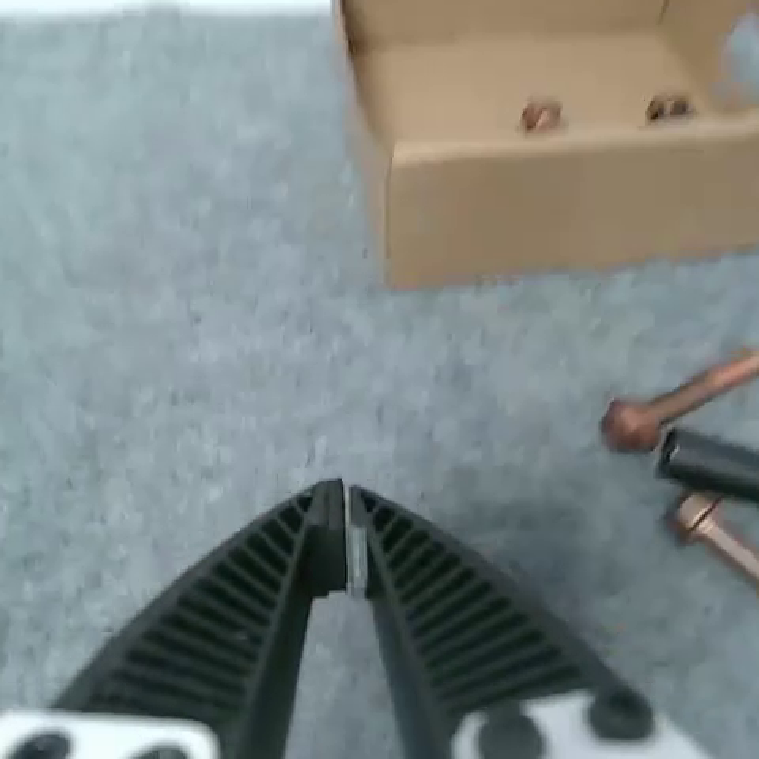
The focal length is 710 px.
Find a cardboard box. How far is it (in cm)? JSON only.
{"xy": [478, 196], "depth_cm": 25.7}
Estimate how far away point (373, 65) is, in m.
0.383
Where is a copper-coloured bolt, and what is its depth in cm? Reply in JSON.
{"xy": [541, 114], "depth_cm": 33.2}
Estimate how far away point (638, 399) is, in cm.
26.1
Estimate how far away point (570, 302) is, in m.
0.289
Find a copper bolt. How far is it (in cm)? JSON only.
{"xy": [696, 522], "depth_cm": 22.0}
